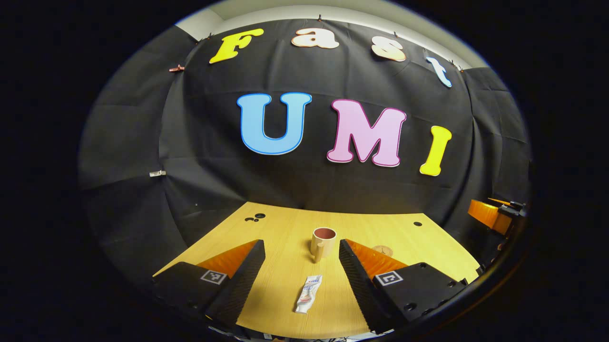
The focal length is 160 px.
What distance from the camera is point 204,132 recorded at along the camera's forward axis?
62.7 cm

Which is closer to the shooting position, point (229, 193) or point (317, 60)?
point (317, 60)

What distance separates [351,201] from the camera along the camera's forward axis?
2.340 feet

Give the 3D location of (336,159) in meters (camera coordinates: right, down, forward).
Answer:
(0.142, -0.079, 0.644)

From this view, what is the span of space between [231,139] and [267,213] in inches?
17.04

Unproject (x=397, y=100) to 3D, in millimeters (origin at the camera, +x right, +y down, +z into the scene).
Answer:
(433, -392, 522)

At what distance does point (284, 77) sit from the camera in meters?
0.535

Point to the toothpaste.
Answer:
[309, 294]

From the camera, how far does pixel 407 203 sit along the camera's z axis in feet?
2.273

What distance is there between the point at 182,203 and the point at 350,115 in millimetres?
970

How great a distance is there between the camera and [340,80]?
0.527 meters

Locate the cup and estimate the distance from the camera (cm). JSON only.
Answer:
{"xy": [322, 243], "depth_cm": 39.3}

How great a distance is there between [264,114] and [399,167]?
677 mm

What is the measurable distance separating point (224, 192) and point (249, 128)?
1.358 feet

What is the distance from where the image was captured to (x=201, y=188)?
68.7 centimetres

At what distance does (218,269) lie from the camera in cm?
7.9

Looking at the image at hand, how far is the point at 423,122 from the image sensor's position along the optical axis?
530 millimetres

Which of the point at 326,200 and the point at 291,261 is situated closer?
the point at 291,261

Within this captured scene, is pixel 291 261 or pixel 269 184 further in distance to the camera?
pixel 269 184
